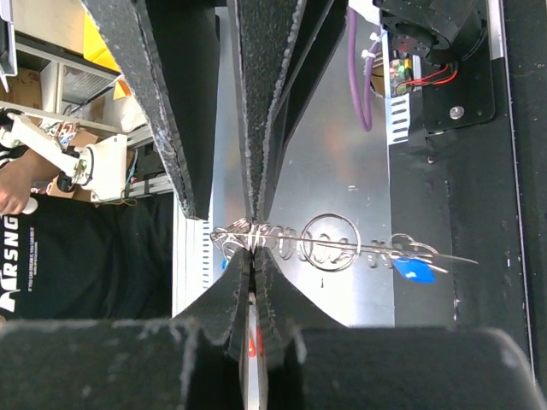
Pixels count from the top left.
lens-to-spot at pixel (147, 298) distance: 967 millimetres
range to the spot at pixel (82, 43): 2245 millimetres
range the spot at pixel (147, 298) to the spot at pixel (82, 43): 1993 millimetres
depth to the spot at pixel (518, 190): 370 millimetres
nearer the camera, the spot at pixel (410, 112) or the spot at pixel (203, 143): the spot at pixel (203, 143)
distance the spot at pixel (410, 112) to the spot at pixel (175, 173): 396 millimetres
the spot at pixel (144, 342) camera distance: 32 millimetres
